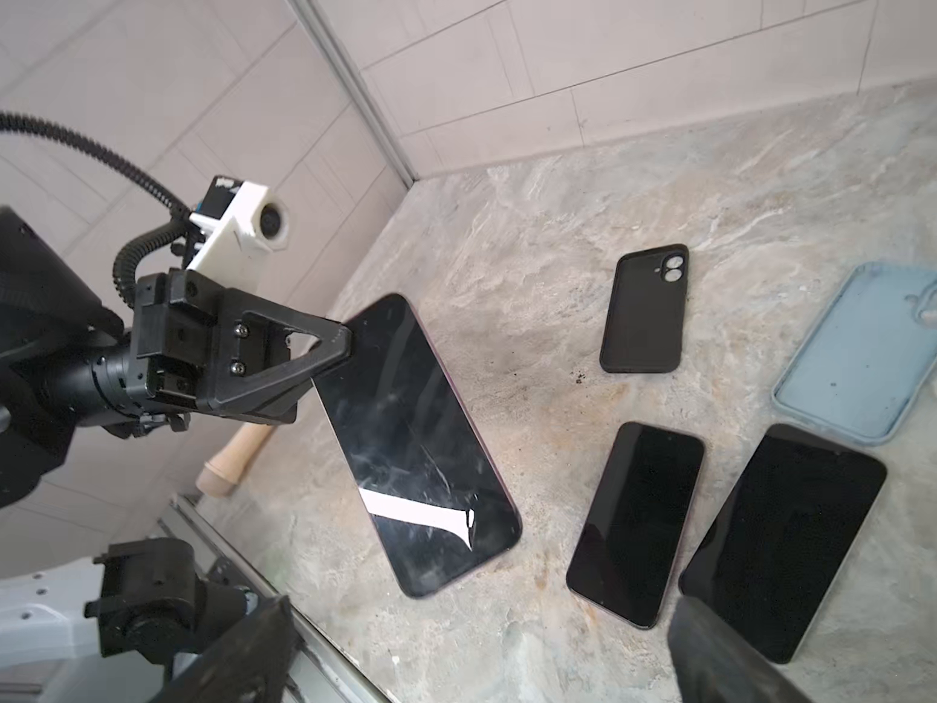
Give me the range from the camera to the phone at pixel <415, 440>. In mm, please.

About 215 millimetres.

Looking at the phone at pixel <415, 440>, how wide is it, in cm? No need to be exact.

Looks like 7 centimetres.

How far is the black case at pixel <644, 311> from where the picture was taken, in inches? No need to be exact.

17 inches or so.

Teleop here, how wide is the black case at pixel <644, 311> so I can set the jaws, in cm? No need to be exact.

Best guess: 8 centimetres.

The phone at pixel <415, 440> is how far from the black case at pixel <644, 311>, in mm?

311 millimetres

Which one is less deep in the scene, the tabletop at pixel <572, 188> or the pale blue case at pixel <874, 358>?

Going with the pale blue case.

